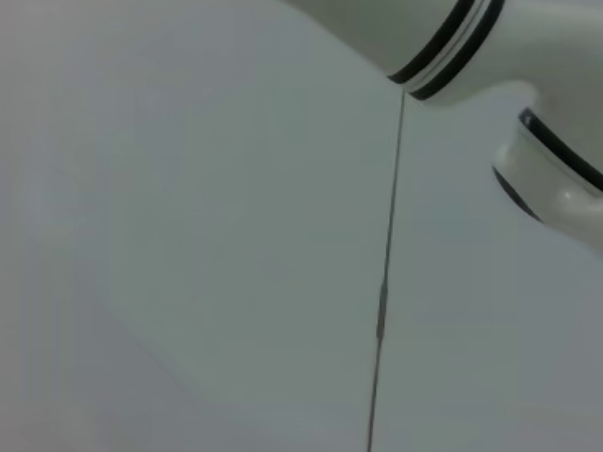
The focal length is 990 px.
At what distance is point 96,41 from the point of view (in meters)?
0.80

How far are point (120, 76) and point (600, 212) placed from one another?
1.539ft

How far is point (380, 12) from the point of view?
0.41 m

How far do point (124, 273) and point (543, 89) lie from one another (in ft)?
1.51

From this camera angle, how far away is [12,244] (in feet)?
2.65

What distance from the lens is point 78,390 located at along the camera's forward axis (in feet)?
2.65

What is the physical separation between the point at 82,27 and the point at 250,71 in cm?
13.6

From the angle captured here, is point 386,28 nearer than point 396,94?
Yes

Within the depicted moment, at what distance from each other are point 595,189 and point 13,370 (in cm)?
53.5

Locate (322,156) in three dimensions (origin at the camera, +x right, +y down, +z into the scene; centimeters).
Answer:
(1.7, -5.5, 79.8)

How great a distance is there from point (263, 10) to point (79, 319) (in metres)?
0.29

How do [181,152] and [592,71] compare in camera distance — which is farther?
[181,152]

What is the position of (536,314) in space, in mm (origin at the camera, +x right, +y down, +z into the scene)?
(191, 72, 803)

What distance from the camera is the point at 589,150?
43.4 centimetres

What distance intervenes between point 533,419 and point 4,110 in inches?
19.39

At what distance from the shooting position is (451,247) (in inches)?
31.56

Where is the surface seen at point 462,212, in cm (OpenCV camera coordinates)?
(13.0, -1.1, 80.1)

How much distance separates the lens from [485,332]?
80.3cm

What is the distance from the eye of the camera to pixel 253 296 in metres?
0.81

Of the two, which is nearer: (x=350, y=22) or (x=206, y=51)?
(x=350, y=22)

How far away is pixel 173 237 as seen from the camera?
2.641ft
